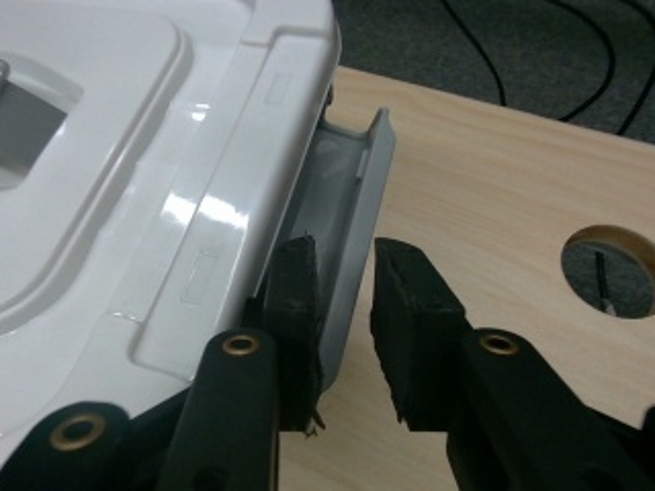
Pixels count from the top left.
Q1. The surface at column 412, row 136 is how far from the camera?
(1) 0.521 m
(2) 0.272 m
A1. 2

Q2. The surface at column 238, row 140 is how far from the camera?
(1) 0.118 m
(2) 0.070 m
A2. 1

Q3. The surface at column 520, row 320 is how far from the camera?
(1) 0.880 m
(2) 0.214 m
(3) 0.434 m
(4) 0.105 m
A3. 2

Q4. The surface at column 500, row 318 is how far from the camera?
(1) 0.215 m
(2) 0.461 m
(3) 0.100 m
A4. 1

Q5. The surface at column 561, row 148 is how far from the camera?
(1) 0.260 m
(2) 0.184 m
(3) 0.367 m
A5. 1

